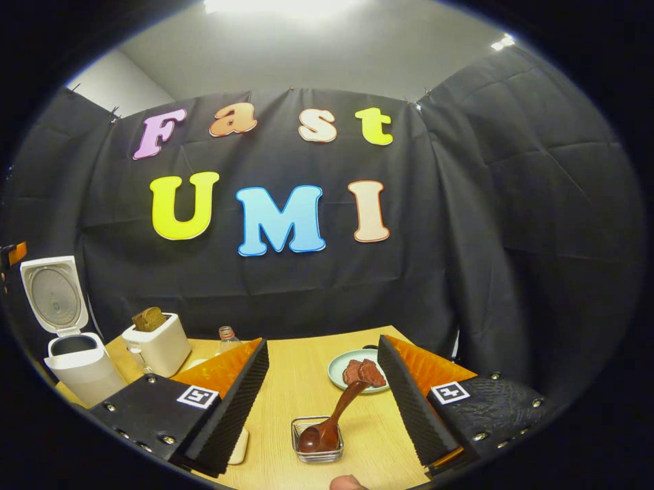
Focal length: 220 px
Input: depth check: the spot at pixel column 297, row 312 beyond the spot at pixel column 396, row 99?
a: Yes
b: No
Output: b
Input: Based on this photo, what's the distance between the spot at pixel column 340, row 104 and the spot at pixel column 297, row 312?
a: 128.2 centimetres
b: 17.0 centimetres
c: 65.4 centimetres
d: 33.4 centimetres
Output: a
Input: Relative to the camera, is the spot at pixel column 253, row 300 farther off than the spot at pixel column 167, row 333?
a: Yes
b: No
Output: a
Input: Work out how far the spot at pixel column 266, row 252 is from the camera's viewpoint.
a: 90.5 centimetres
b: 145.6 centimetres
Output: a
